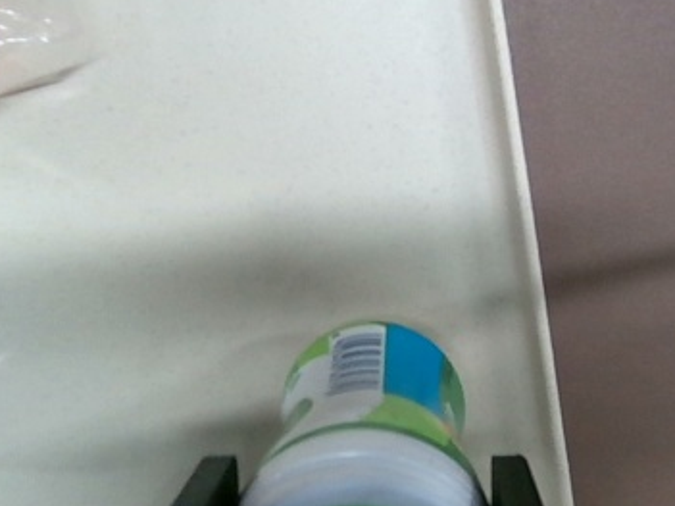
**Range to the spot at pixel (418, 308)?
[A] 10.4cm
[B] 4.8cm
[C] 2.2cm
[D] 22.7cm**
D

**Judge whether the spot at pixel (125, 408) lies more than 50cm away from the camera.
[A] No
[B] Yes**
A

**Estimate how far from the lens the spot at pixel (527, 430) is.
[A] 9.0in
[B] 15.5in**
A

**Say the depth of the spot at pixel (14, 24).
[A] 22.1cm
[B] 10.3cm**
A

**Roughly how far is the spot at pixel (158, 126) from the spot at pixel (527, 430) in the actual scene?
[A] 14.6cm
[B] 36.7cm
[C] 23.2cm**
A

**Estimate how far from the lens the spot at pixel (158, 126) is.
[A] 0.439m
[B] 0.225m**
B

